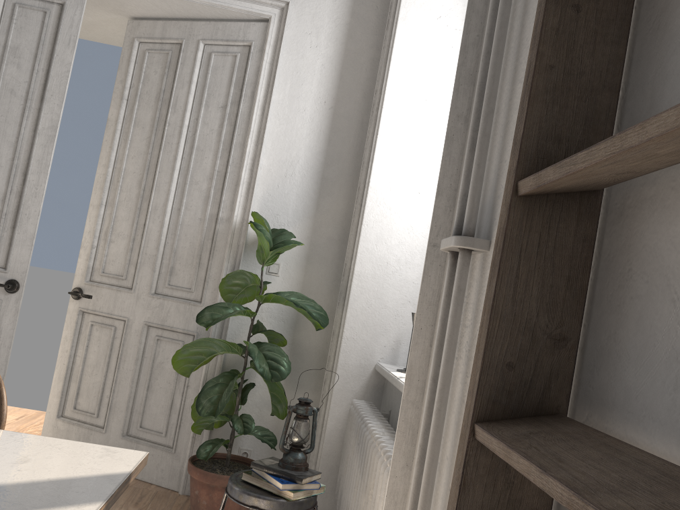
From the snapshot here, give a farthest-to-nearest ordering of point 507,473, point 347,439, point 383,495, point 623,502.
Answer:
point 347,439
point 383,495
point 507,473
point 623,502

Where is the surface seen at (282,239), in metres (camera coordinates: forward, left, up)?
(3.18, 0.30, 0.08)

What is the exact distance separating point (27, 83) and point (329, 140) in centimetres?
178

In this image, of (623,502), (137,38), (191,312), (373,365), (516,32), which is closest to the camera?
(623,502)

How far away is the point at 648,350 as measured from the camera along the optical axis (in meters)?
0.53

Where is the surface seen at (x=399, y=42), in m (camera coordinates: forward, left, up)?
(3.27, -0.32, 1.16)

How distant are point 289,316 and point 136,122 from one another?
1611mm

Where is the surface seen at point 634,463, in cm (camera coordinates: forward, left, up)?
(45, -22, -16)

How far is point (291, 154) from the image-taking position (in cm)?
354

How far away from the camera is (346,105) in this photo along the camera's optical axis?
359 centimetres

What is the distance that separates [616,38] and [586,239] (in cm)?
22

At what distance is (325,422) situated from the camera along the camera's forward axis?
10.2 feet

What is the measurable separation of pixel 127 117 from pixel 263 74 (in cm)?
98

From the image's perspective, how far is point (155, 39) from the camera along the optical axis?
12.6 ft

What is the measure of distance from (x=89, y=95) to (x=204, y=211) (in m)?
41.6

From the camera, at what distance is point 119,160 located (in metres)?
3.83

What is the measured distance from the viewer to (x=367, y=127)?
360 centimetres

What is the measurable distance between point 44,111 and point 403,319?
2.37 metres

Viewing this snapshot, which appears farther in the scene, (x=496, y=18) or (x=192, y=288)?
(x=192, y=288)

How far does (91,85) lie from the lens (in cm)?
4025

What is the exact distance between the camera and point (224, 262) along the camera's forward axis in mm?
3457

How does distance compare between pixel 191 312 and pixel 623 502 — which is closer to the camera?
pixel 623 502

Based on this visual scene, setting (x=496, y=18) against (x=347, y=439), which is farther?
(x=347, y=439)
